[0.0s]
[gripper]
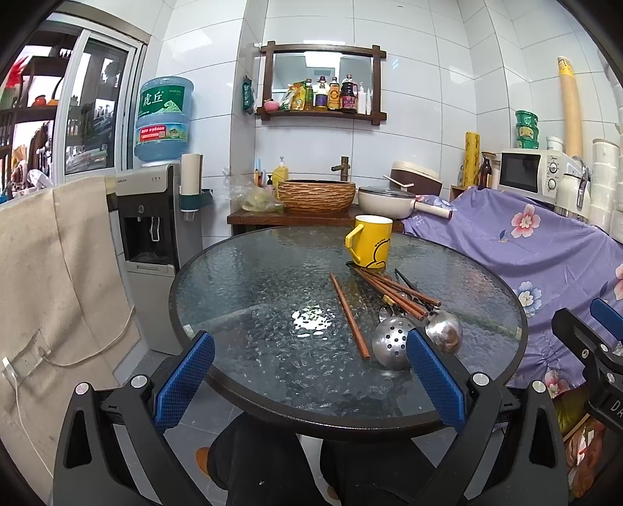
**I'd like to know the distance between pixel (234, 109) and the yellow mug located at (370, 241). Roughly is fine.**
93 centimetres

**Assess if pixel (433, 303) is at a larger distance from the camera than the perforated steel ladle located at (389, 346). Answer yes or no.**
yes

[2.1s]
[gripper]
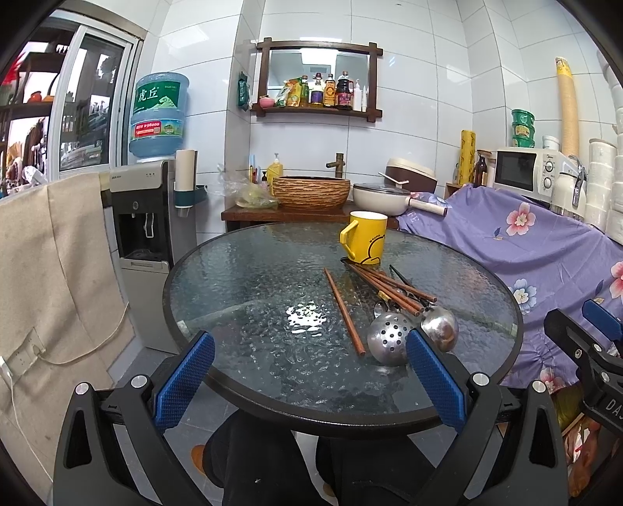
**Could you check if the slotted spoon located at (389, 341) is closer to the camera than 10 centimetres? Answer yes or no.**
no

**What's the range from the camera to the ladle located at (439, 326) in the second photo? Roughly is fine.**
27 centimetres

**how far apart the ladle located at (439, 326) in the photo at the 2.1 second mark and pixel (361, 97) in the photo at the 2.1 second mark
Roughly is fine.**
135 centimetres

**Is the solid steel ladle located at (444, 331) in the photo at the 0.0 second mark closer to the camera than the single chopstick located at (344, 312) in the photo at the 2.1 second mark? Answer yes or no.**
yes

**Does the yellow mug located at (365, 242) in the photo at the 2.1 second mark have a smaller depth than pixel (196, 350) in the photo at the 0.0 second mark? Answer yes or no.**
no

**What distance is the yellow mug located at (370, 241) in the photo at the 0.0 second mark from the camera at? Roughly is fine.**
50 centimetres

